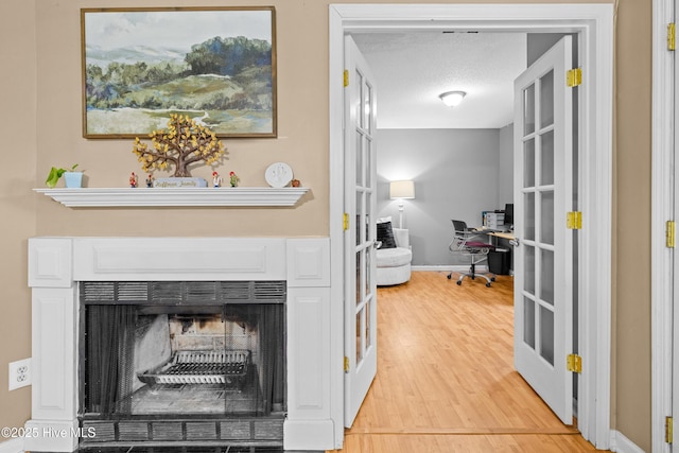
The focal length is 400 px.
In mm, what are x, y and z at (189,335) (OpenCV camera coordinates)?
(-788, 573, 2074)

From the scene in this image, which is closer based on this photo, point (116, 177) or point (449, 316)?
point (116, 177)

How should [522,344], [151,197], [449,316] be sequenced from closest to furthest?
[151,197] < [522,344] < [449,316]

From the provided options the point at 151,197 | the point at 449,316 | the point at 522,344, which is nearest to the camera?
the point at 151,197

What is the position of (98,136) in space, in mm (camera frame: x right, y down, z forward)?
(-1222, -457, 2002)

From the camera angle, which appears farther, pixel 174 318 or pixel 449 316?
pixel 449 316

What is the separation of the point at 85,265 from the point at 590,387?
2607 mm

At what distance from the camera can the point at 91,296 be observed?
6.53 ft

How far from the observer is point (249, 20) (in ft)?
6.49

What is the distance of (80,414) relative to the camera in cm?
198

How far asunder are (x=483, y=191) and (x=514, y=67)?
3.32 metres

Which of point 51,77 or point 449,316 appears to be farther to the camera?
point 449,316

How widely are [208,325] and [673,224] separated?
218 centimetres

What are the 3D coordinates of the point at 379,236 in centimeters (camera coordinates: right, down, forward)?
(64, 15, 639)

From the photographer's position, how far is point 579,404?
2057 mm

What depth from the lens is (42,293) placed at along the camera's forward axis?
196 centimetres

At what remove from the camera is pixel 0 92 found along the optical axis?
191 centimetres

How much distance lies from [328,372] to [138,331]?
3.29ft

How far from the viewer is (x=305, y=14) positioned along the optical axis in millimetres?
1973

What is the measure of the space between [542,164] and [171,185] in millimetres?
2093

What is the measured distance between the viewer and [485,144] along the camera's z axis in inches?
290

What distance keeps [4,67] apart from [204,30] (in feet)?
3.18

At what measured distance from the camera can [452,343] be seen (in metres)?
3.48
